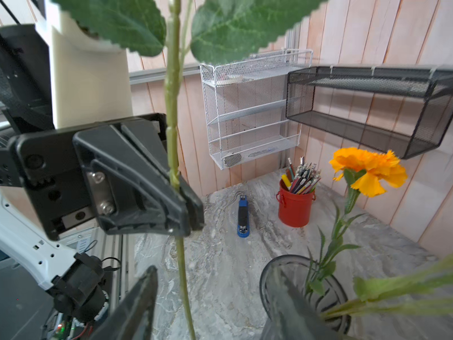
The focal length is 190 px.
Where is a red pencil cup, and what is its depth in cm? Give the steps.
Position in the image: (294, 204)
Opposite edges: (278, 201), (310, 210)
Apparent size = sqrt((310 - 278)**2 + (210 - 201)**2) = 33 px
Real size ~ 9.3 cm
Depth = focal length * real size / apparent size = 190 * 9.3 / 33 = 53.5 cm
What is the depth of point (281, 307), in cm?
6.9
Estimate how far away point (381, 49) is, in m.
0.470
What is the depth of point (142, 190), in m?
0.099
